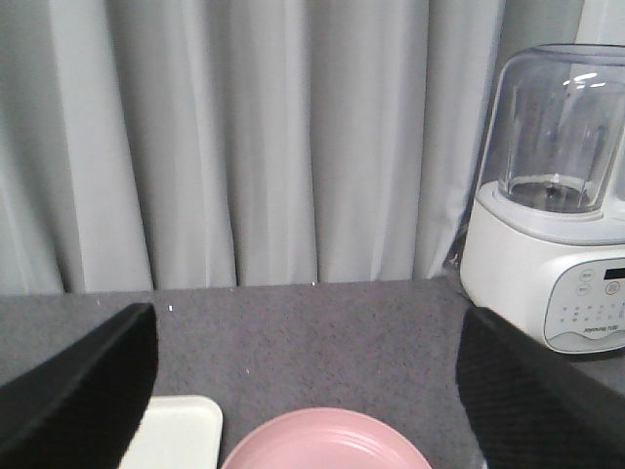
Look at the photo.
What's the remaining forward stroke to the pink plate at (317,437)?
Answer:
about 0.275 m
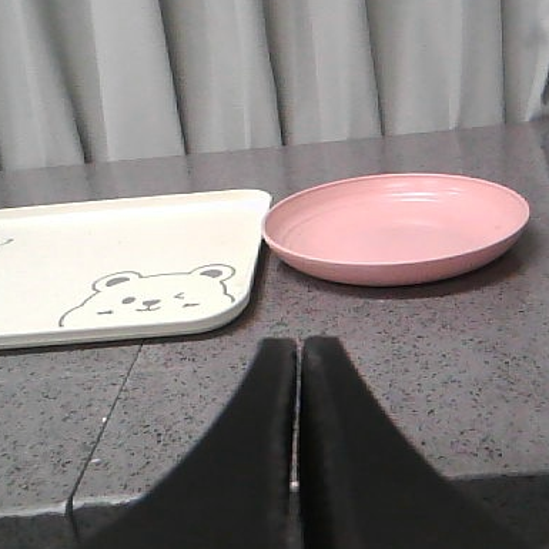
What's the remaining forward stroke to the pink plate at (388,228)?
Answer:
about 0.418 m
